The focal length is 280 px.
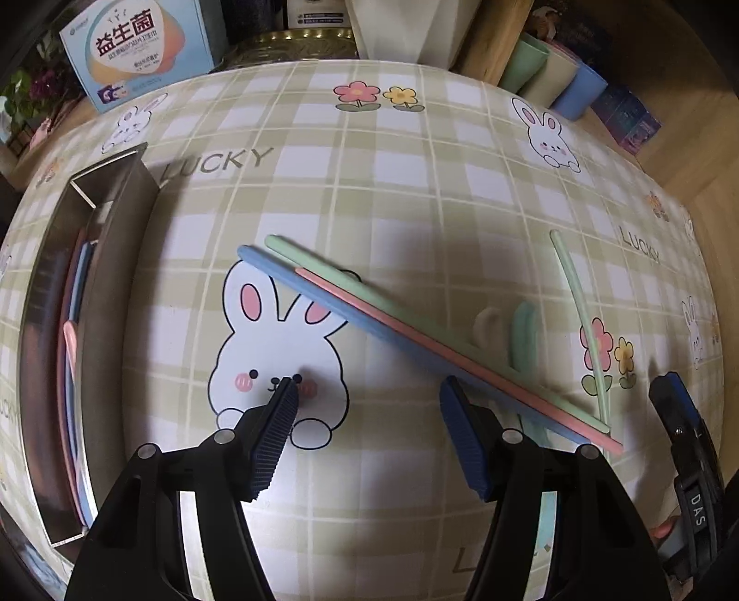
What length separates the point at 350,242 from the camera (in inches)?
6.00

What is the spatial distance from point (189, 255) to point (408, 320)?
13.0 cm

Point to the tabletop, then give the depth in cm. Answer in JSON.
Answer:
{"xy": [416, 194], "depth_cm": 16.7}

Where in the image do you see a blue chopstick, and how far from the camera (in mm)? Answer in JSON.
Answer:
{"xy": [324, 303], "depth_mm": 137}

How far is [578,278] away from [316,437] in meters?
0.198

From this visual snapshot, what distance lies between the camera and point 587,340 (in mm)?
149

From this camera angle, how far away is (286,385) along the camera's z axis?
104 millimetres

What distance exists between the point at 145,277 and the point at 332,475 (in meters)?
0.155

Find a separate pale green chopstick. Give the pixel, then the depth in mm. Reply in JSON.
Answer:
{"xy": [575, 286], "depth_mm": 159}

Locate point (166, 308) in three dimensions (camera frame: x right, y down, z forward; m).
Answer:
(-0.113, 0.000, 0.131)

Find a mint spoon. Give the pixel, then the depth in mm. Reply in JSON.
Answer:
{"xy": [524, 338], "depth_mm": 140}

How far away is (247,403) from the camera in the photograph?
0.122 meters

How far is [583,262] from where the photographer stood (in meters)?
0.169

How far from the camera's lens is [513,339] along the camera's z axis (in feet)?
0.466

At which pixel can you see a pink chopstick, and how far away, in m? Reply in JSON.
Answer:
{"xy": [422, 340], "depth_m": 0.129}

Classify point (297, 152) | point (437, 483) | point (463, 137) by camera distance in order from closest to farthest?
1. point (437, 483)
2. point (297, 152)
3. point (463, 137)

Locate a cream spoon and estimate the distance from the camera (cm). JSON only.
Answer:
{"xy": [487, 326], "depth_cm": 14.3}

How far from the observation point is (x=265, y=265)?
0.462 ft

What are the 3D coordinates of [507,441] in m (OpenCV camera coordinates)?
(0.041, 0.039, 0.068)

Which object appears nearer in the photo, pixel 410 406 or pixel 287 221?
pixel 410 406

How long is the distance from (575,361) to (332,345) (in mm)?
150

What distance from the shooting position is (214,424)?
0.383 feet

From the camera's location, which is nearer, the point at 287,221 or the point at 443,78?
the point at 287,221
